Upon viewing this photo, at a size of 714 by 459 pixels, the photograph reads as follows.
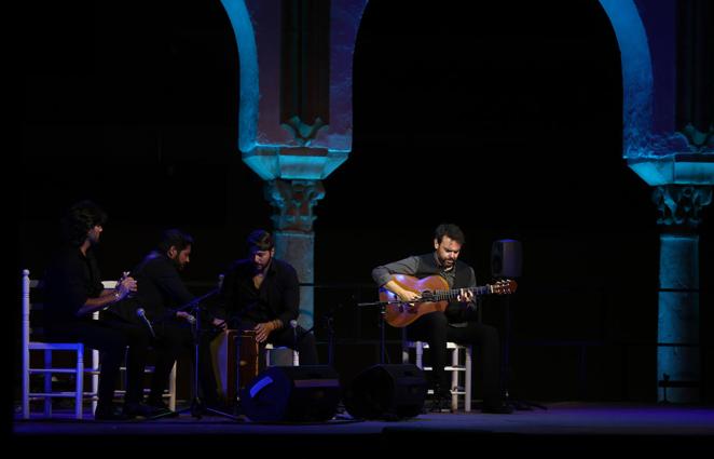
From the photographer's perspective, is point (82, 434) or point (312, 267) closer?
point (82, 434)

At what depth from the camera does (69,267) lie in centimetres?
1467

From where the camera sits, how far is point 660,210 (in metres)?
19.1

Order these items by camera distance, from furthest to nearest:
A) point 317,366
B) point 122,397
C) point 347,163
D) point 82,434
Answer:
1. point 347,163
2. point 122,397
3. point 317,366
4. point 82,434

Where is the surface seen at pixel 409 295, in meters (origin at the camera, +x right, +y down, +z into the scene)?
(0.32, 0.40, 16.49)

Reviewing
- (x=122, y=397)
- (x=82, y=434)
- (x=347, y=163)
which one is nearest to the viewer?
(x=82, y=434)

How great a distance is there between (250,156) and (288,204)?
0.44 metres

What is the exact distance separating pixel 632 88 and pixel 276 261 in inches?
153

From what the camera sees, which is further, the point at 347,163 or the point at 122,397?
the point at 347,163

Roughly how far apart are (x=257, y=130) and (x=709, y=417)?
3.62 metres

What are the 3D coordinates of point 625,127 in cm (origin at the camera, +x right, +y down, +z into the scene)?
(188, -71, 1912)

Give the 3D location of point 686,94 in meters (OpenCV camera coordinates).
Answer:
(2.23, -0.91, 18.48)

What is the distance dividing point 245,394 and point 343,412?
1860mm

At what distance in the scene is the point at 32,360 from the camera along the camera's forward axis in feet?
79.9

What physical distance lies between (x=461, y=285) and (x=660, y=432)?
4656mm

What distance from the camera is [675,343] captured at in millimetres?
18469

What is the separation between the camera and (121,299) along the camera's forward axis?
14.8 m

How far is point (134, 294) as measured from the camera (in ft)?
50.9

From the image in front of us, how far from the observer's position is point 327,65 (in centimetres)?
1802

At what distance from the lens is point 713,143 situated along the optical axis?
18484 millimetres

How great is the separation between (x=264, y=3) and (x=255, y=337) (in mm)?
3279

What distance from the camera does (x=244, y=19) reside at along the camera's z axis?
18.1 meters

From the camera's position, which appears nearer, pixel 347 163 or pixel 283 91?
pixel 283 91
